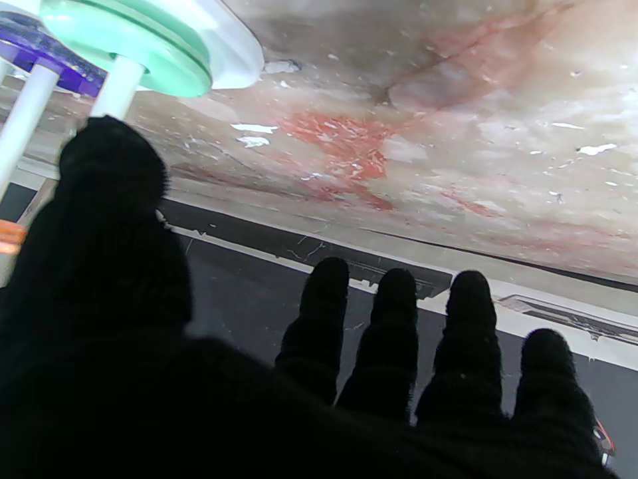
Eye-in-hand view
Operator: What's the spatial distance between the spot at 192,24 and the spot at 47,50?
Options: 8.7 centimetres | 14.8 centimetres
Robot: 8.7 centimetres
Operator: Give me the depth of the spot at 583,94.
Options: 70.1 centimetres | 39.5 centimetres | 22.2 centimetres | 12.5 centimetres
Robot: 12.5 centimetres
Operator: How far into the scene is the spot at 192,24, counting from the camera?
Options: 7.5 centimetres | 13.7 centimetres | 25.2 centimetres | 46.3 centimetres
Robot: 13.7 centimetres
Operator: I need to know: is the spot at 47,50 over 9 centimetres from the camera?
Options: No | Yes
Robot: Yes
